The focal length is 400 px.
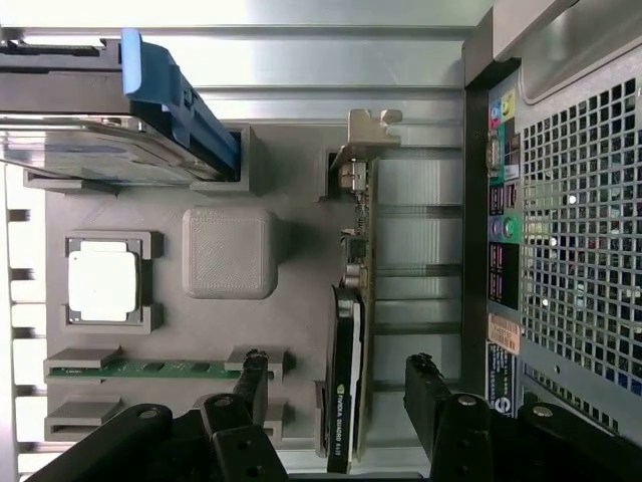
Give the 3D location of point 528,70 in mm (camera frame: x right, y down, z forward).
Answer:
(109, -92, 205)

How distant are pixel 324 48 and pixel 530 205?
0.540 feet

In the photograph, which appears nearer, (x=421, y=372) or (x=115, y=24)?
(x=421, y=372)

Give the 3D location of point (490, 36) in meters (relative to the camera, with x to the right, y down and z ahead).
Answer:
(0.093, -0.114, 0.213)

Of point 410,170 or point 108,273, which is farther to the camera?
point 410,170

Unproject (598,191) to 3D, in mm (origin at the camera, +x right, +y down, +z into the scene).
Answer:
(109, -21, 153)

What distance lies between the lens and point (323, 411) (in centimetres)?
22.7

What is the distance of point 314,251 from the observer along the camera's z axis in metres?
0.26

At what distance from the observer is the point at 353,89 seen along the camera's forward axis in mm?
265

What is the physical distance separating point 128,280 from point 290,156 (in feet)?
0.42

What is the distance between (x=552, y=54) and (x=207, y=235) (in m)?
0.19

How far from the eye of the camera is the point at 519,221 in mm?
212

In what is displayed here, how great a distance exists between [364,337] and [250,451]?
0.12 m

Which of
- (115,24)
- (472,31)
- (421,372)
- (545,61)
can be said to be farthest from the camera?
(115,24)

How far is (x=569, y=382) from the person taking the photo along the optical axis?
0.564ft

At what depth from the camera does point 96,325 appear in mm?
247

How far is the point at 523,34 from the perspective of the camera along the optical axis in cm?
18.3

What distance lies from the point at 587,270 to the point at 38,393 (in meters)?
0.34

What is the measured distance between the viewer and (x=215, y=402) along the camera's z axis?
0.333 feet

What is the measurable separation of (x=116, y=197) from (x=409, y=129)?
19.9cm

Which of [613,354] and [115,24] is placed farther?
[115,24]

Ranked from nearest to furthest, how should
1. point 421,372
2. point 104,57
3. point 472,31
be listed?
point 104,57, point 421,372, point 472,31

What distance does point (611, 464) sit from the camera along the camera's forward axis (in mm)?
76
